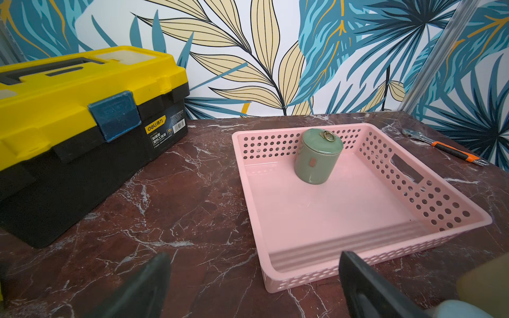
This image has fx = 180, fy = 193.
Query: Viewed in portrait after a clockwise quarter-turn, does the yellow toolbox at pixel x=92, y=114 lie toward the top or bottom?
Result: top
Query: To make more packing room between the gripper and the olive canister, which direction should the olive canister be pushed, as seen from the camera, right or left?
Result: right
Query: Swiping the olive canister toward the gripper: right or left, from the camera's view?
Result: left
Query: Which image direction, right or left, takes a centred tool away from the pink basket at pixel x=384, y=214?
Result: left
